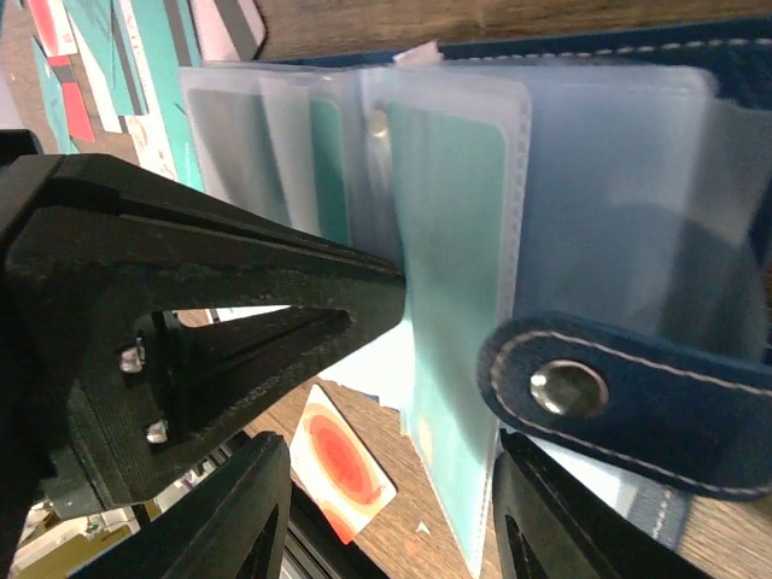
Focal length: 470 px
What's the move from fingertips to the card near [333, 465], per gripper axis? 0.03 metres to the left, 0.09 metres down and 0.09 metres forward in the gripper frame.
